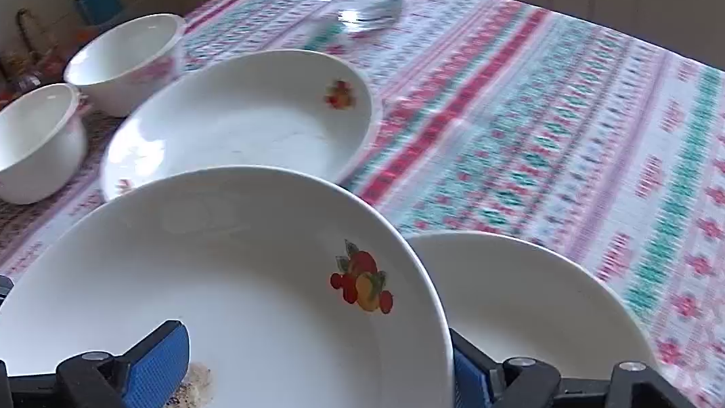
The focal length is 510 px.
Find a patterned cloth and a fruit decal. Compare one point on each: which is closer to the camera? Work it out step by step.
Patterned cloth: at (561, 132), depth ~ 28.7 cm
Fruit decal: at (361, 285), depth ~ 14.9 cm
Comparison: 14.9 < 28.7
Closer to the camera: fruit decal
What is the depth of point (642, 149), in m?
0.263
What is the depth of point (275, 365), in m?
0.155
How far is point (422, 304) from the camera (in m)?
0.128
